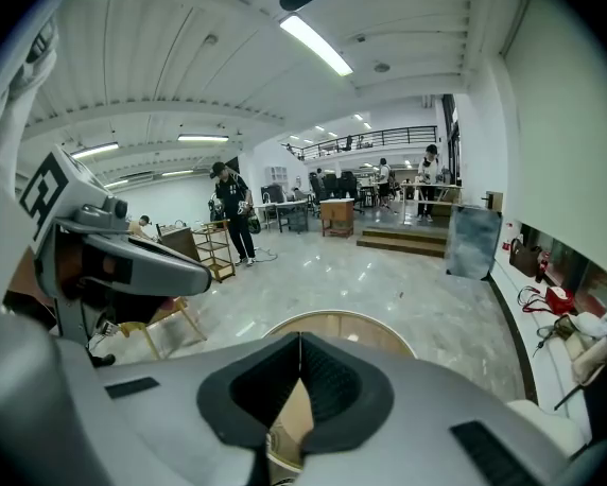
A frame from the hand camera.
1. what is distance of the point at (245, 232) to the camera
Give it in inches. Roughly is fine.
92 inches, roughly.
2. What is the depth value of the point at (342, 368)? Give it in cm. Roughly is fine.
It's roughly 6 centimeters from the lens.
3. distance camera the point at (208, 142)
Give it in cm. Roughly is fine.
Looks like 360 centimeters.
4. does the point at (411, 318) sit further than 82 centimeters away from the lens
Yes.
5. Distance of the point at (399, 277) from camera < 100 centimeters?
No.
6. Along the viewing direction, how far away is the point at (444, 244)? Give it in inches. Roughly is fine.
It's 80 inches away.
